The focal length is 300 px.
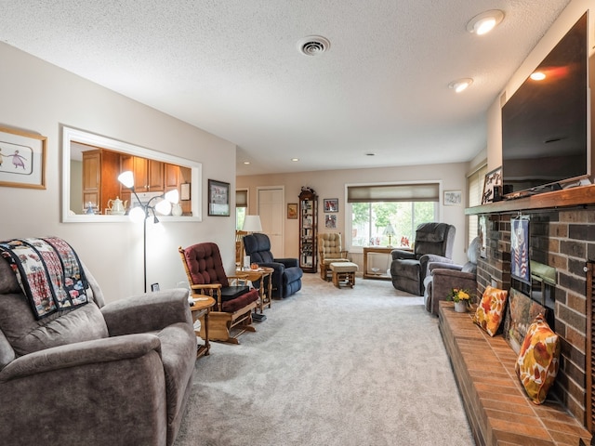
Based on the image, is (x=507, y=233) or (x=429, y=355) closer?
(x=507, y=233)

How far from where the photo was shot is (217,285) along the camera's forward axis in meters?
2.96

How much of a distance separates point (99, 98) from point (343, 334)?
324cm

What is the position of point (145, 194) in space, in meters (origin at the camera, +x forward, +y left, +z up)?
(4.05, 2.06, 0.38)

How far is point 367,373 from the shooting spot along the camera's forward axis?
2414 millimetres

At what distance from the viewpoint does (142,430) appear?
4.39 feet

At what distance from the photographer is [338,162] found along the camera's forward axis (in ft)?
19.7

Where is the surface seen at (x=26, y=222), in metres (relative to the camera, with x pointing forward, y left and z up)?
(2.10, 1.90, 0.00)

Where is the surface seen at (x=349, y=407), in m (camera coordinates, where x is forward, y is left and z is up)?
(1.96, -0.34, -1.21)

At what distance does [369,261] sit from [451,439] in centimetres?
500

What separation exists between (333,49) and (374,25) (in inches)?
13.1

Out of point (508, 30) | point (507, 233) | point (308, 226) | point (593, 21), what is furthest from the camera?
point (308, 226)

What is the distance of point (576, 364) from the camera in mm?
1319

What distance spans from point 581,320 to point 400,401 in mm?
1203

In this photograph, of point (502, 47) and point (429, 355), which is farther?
point (429, 355)

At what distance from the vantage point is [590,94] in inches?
55.1

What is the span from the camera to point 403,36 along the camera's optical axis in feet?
6.17

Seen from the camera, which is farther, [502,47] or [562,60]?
[502,47]

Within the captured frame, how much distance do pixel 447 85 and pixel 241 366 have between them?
2.96 m

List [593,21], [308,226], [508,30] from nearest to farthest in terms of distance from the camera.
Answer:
[593,21] < [508,30] < [308,226]

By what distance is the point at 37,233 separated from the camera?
2.17 meters

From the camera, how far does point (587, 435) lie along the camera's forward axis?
1238 millimetres

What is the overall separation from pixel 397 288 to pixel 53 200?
4895 mm
